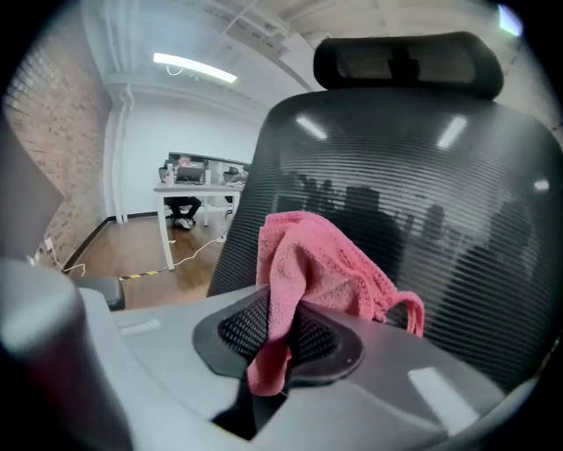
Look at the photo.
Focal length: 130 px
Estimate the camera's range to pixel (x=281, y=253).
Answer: 9.1 centimetres
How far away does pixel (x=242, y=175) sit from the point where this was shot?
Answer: 269.6 centimetres
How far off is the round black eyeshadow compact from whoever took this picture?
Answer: This image doesn't seem to have a round black eyeshadow compact in it.
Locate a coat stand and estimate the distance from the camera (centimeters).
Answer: I don't see any coat stand in this image.
